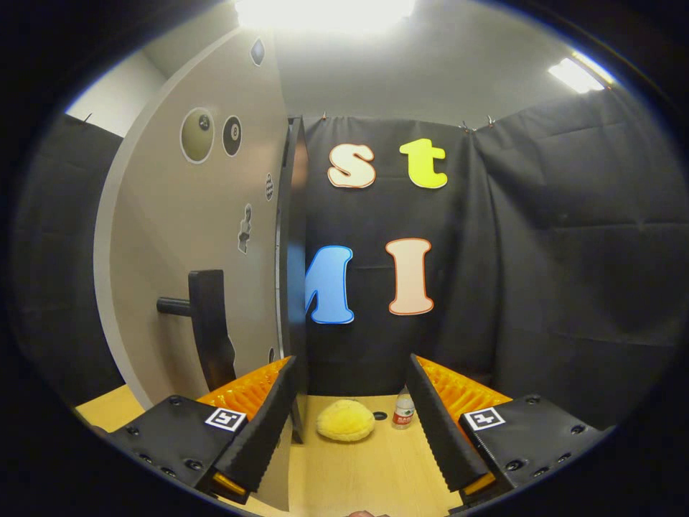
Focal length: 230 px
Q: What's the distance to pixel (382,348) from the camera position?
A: around 80.9 cm
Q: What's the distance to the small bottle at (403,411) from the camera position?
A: around 49.8 cm
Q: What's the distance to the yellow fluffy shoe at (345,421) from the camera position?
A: around 47.5 cm
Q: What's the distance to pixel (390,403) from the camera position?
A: around 69.8 cm
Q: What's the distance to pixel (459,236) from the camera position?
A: around 81.1 cm
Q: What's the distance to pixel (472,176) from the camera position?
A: around 81.3 cm
